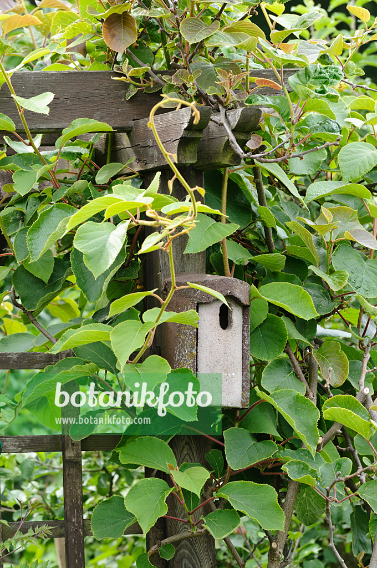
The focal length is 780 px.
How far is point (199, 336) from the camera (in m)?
2.045
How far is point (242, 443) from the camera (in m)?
2.089
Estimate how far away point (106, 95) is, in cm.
223.0
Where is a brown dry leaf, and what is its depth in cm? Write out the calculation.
Position in the image: (120, 31)
Opposite edges: (115, 50), (123, 12)
Size in the image = √((123 − 115)² + (50 − 12)²) = 39 px
Physical size ≈ 10.6 cm
Depth = focal length × physical size ÷ size in the image = 780 × 10.6 ÷ 39 = 212.0 cm
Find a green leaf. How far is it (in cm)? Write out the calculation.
Position in the image: (297, 414)
Opposite edges: (257, 386), (319, 438)
Size in the image = √((319 − 257)² + (438 − 386)²) = 81 px
Physical size ≈ 20.7 cm
Depth = focal length × physical size ÷ size in the image = 780 × 20.7 ÷ 81 = 199.3 cm
